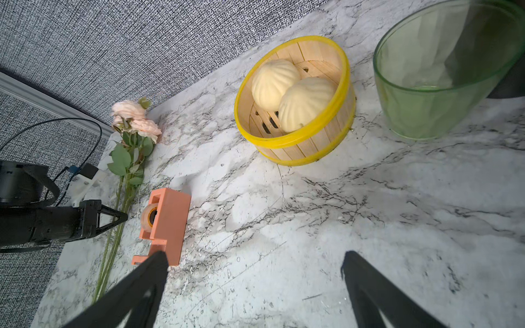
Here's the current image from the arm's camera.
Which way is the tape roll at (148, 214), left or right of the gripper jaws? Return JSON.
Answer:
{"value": "left"}
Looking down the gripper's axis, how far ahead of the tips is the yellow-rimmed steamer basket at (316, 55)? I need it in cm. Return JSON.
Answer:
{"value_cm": 25.0}
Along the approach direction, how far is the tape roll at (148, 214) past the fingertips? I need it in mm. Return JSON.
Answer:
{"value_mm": 170}
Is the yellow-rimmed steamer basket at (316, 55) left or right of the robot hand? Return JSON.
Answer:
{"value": "right"}
